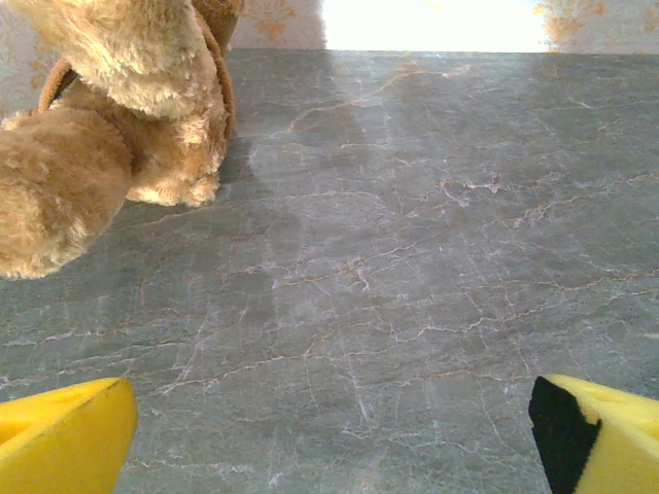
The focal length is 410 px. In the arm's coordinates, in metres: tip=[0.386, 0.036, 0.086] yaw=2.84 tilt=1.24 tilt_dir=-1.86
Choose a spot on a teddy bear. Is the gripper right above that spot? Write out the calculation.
Teddy bear: pixel (113, 113)
Spot straight below the gripper: (338, 488)
Gap right in the picture ≈ -0.110 m
Gap up in the picture ≈ 0.153 m
Picture right, in the arm's axes = (cos(yaw), sin(yaw)) = (cos(2.84), sin(2.84)) = (-0.955, 0.297)
Picture up, in the arm's axes = (-sin(yaw), cos(yaw)) = (-0.297, -0.955)
Move = gap right · picture right + gap up · picture up = -0.110 · (-0.955, 0.297) + 0.153 · (-0.297, -0.955) = (0.060, -0.179) m
Target = tip + move = (0.386, 0.036) + (0.060, -0.179) = (0.446, -0.143) m
Distance to move = √(0.060² + (-0.179)²) = 0.189 m
Lined up (within 0.02 m)? 0.189 ≥ 0.02, so no
